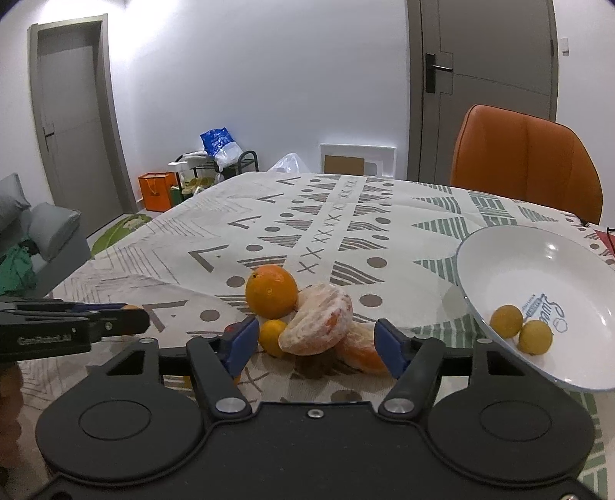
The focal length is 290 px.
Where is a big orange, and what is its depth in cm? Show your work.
Pixel: (272, 290)
Edge pixels: (245, 291), (297, 291)
Size in pixels = 297 - 245 = 52 px
Physical size ≈ 4.0 cm
Depth = focal length * physical size / size in pixels = 290 * 4.0 / 52 = 22.3 cm
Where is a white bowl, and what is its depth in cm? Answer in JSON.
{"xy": [534, 269], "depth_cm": 23.0}
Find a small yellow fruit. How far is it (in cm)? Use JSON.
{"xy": [507, 320], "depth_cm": 16.7}
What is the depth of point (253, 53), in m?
1.48
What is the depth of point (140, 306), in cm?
23.3
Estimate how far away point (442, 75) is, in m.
1.22
